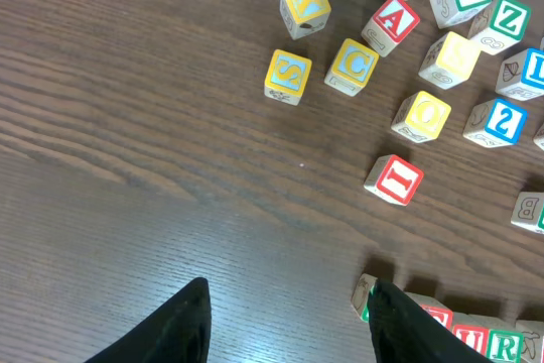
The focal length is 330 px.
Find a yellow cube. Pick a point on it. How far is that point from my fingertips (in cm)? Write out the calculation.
Where the fingertips would meet: at (284, 297), depth ≈ 9.5 cm
Yellow cube: at (288, 74), depth ≈ 24.7 cm
Ahead = object depth - fingertip depth = 24.7 - 9.5 = 15.2 cm
Right of the fingertips ≈ 0.2 cm
Down from the fingertips ≈ -11.5 cm
Total distance = sqrt(ahead^2 + right^2 + down^2) = sqrt(15.2^2 + 0.2^2 + (-11.5)^2) = 19.1 cm
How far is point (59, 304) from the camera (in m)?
0.265
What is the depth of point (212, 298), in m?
0.274
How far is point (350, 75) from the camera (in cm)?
25.1
